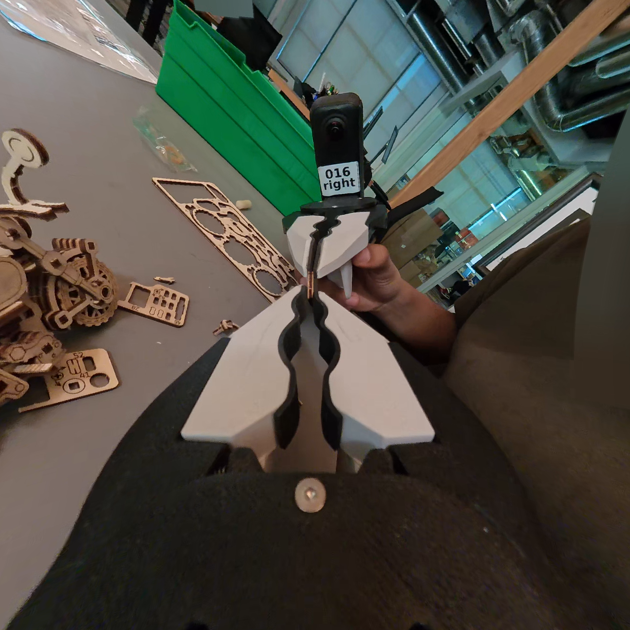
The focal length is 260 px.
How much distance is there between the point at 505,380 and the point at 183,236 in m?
0.290

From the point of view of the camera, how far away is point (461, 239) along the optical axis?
15.731 feet

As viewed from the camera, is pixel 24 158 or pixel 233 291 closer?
pixel 24 158

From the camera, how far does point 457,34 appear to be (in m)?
3.858

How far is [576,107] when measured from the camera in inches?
109.68

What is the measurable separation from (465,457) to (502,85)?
4777 millimetres

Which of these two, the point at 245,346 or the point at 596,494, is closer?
the point at 245,346

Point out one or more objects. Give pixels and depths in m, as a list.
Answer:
- green bin [232, 92]: 0.345 m
- part-built wooden motorcycle model [58, 289]: 0.112 m
- grey table [119, 211]: 0.196 m

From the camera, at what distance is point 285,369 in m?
0.083

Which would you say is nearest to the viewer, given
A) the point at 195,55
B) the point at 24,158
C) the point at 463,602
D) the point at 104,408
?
the point at 463,602

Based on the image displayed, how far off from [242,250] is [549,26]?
171.36 inches

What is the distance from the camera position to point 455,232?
4.989m

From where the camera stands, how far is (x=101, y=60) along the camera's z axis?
1.026 feet

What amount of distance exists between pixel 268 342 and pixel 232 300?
13.9 centimetres

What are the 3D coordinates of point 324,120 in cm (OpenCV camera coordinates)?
(0.8, -16.6, 22.6)

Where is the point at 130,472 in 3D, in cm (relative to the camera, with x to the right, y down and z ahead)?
(-4.0, 3.4, 5.7)

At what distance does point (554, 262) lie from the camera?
24.7cm

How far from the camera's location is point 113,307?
5.58 inches
